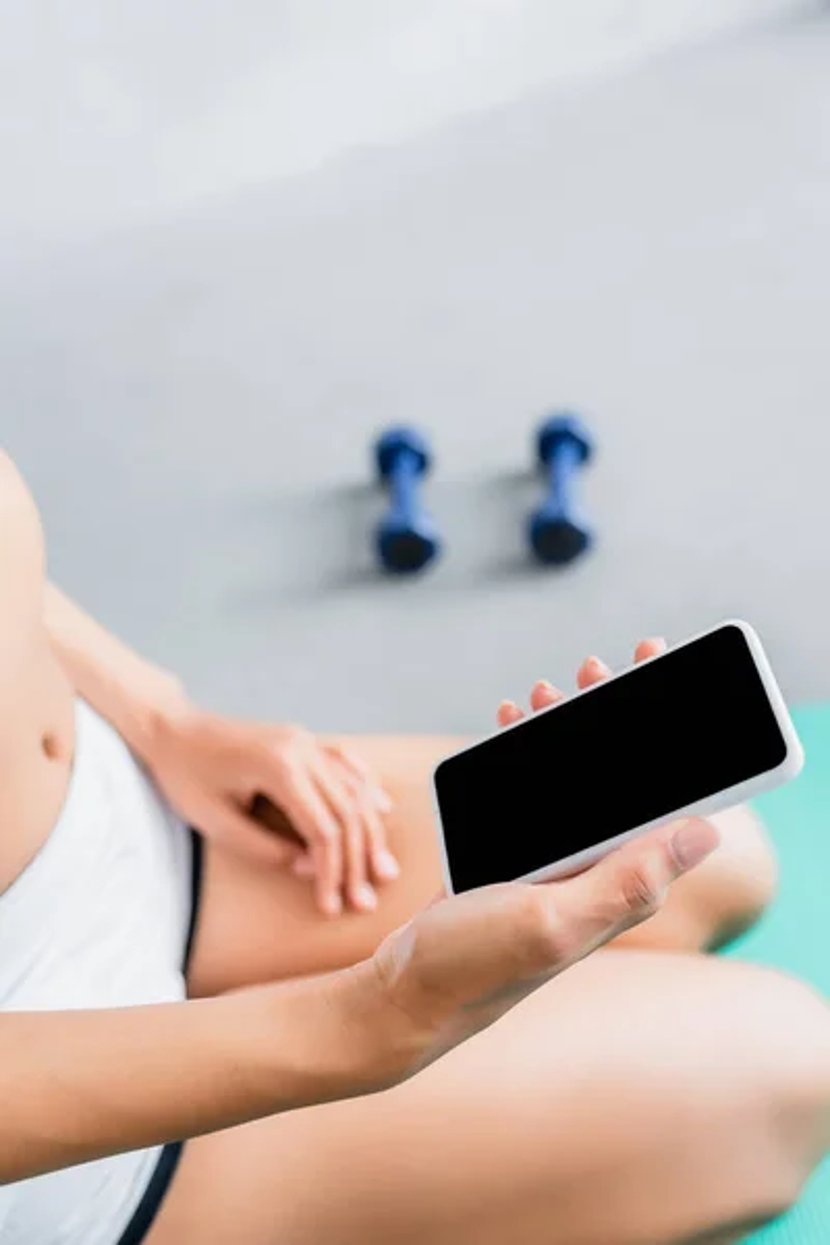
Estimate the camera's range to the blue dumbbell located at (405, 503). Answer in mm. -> 1986 mm
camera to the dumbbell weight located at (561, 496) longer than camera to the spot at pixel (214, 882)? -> yes
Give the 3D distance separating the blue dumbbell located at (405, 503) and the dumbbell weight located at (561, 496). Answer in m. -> 0.175 m
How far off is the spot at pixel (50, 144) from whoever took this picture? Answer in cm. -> 255.9 cm
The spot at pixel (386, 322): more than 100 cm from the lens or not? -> yes
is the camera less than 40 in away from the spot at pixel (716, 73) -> no
